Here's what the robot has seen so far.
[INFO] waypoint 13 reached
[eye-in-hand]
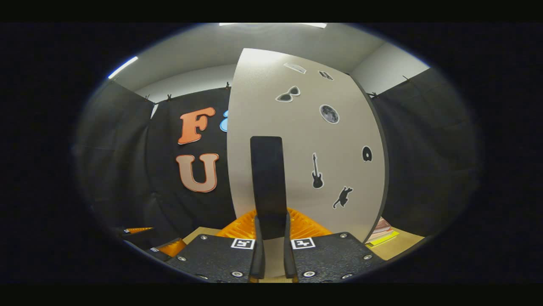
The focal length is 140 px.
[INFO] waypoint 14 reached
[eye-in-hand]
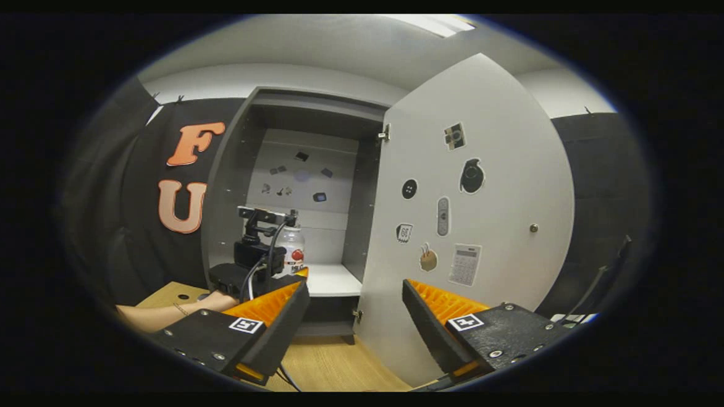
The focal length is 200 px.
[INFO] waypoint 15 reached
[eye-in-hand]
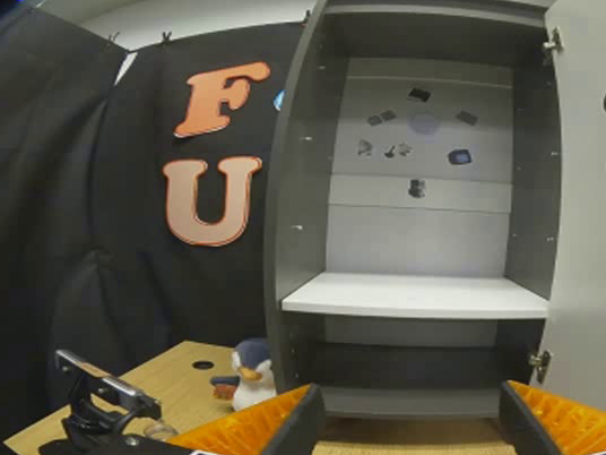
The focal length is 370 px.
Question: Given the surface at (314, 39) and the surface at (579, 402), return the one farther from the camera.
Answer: The surface at (314, 39).

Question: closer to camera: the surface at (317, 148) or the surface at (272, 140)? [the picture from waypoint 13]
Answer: The surface at (272, 140).

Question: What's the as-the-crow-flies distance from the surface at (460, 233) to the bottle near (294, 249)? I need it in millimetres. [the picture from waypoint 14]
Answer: 367 millimetres.

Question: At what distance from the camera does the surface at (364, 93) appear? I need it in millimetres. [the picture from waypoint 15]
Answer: 801 millimetres.

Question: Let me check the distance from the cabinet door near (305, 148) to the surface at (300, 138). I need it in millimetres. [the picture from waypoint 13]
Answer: 17 millimetres.

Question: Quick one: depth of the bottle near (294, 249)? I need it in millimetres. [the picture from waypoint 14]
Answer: 439 millimetres.

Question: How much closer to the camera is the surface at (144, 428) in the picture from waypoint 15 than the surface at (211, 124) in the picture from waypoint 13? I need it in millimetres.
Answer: 210 millimetres.

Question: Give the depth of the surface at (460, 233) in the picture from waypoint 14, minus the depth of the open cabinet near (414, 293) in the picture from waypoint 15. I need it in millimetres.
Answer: -357 millimetres.

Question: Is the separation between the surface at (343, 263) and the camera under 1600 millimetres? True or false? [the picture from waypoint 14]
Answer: True.

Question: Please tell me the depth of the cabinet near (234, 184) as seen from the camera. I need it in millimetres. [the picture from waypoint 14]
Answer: 483 millimetres.

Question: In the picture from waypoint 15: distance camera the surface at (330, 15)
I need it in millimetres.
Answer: 573 millimetres.

